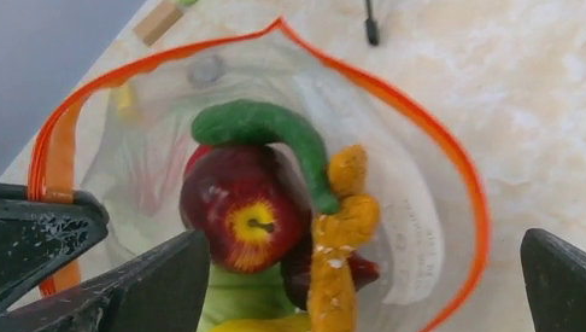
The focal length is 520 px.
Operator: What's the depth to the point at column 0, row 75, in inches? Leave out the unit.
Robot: 24
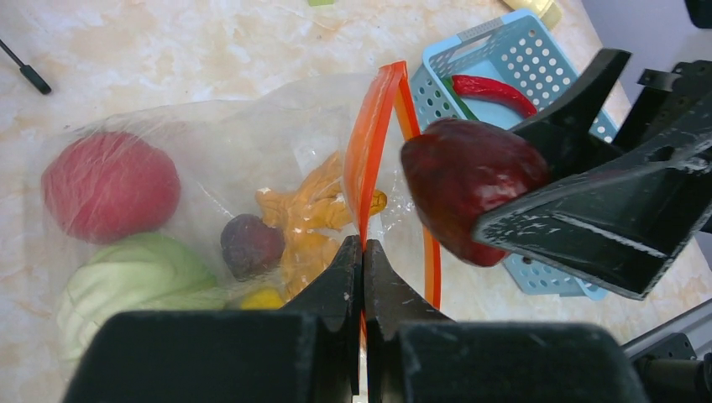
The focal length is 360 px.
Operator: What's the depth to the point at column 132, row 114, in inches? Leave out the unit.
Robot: 12
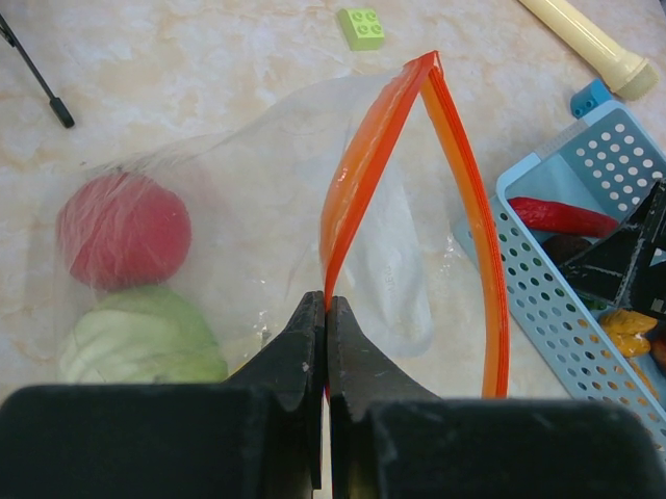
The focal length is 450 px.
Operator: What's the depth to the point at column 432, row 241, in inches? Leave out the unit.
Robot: 17
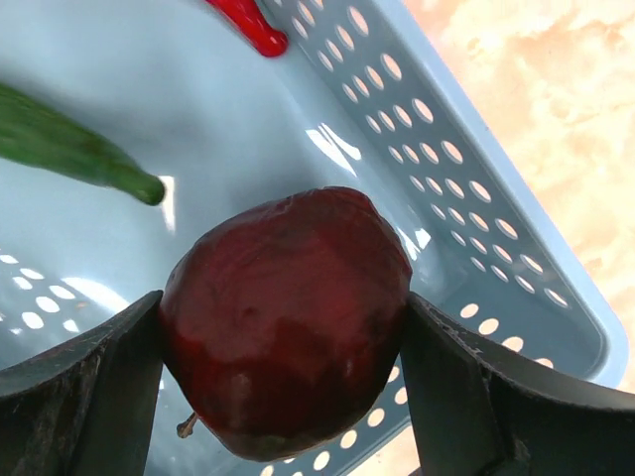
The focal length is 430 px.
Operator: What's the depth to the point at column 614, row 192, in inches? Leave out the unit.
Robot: 8
